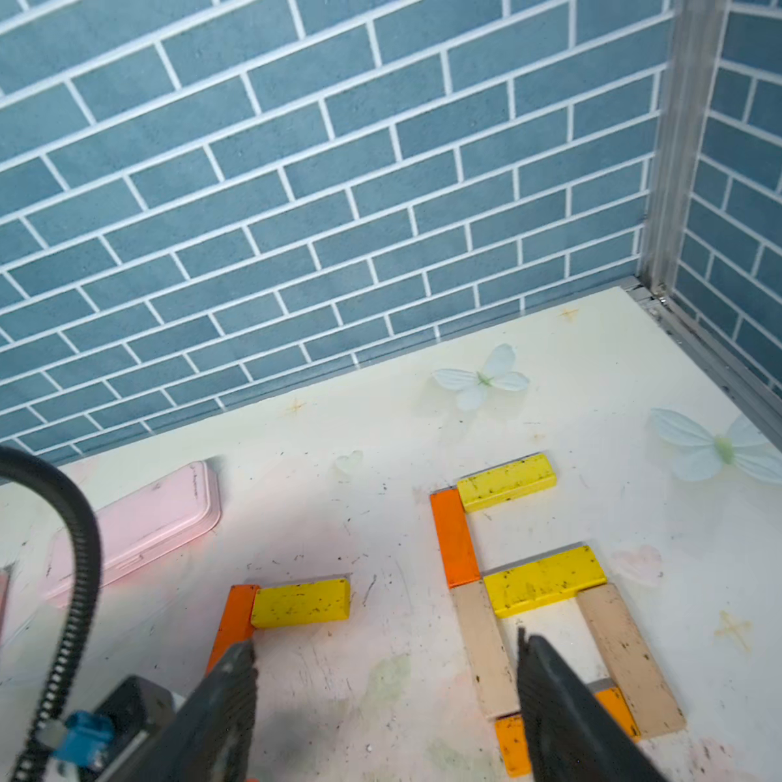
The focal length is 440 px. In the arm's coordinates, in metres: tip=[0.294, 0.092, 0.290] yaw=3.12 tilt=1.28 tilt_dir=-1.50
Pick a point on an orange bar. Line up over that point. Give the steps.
Orange bar: at (510, 747)
Where the gripper would land: below the picture
Error right in the picture ≈ 0.008 m
Error up in the picture ≈ 0.032 m
Picture right, in the arm's axes = (cos(yaw), sin(yaw)) = (cos(3.12), sin(3.12)) = (-1.000, 0.022)
Picture up, in the arm's axes = (-sin(yaw), cos(yaw)) = (-0.022, -1.000)
Move = error right × picture right + error up × picture up = 0.008 × (-1.000, 0.022) + 0.032 × (-0.022, -1.000) = (-0.009, -0.032) m
New position = tip + move = (0.294, 0.092) + (-0.009, -0.032) = (0.285, 0.060) m
Distance to move = √((-0.009)² + (-0.032)²) = 0.033 m
Lined up to begin with (within 0.02 m)? 0.033 ≥ 0.02, so no
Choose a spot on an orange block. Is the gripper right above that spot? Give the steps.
Orange block: at (445, 500)
Where the gripper would land: below the picture
Error right in the picture ≈ -0.015 m
Error up in the picture ≈ 0.218 m
Picture right, in the arm's axes = (cos(yaw), sin(yaw)) = (cos(3.12), sin(3.12)) = (-1.000, 0.022)
Picture up, in the arm's axes = (-sin(yaw), cos(yaw)) = (-0.022, -1.000)
Move = error right × picture right + error up × picture up = -0.015 × (-1.000, 0.022) + 0.218 × (-0.022, -1.000) = (0.010, -0.218) m
New position = tip + move = (0.294, 0.092) + (0.010, -0.218) = (0.304, -0.126) m
Distance to move = √(0.010² + (-0.218)²) = 0.218 m
Lined up (within 0.02 m)? 0.218 ≥ 0.02, so no
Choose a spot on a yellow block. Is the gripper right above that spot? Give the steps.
Yellow block: at (523, 476)
Where the gripper would land: below the picture
Error right in the picture ≈ 0.062 m
Error up in the picture ≈ 0.229 m
Picture right, in the arm's axes = (cos(yaw), sin(yaw)) = (cos(3.12), sin(3.12)) = (-1.000, 0.022)
Picture up, in the arm's axes = (-sin(yaw), cos(yaw)) = (-0.022, -1.000)
Move = error right × picture right + error up × picture up = 0.062 × (-1.000, 0.022) + 0.229 × (-0.022, -1.000) = (-0.067, -0.228) m
New position = tip + move = (0.294, 0.092) + (-0.067, -0.228) = (0.227, -0.136) m
Distance to move = √((-0.067)² + (-0.228)²) = 0.238 m
Lined up (within 0.02 m)? 0.238 ≥ 0.02, so no
